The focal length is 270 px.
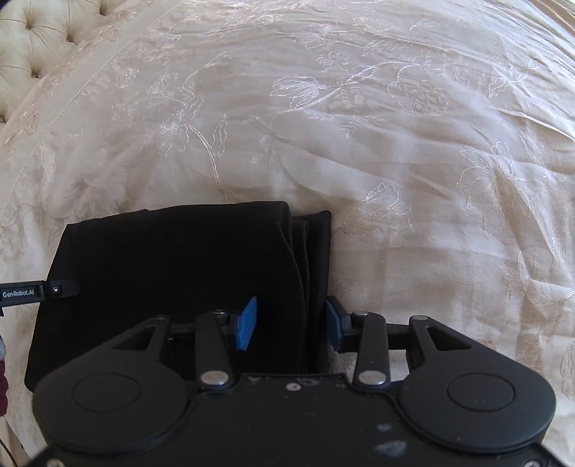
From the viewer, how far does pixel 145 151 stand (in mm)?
223

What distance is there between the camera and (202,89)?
0.790 ft

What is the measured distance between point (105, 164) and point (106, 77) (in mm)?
245

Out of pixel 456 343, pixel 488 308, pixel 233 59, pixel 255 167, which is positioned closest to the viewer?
pixel 456 343

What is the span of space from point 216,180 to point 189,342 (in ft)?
0.445

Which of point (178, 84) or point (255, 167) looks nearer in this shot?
point (255, 167)

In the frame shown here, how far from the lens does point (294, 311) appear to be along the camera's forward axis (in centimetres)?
13.0

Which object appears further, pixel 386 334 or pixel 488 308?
pixel 488 308

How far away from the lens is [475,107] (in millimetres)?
166

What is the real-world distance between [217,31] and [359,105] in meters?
0.290

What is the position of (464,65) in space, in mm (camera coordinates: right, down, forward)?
(175, -176, 188)

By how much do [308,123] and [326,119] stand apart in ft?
0.046

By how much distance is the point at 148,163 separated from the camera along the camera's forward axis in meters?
0.215

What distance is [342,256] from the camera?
150 millimetres

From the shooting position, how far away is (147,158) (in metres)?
0.218

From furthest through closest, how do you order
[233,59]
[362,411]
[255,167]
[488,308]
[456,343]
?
[233,59], [255,167], [488,308], [456,343], [362,411]

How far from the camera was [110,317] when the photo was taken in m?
0.153

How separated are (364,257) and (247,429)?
0.118 metres

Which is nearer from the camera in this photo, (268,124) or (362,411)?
(362,411)

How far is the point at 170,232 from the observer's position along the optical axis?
0.513 ft

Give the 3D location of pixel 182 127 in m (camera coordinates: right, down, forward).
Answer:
(-0.105, -0.104, 0.222)

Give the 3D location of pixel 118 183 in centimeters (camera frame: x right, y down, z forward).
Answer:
(-17.3, -5.4, 21.8)

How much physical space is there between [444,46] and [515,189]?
0.636 feet
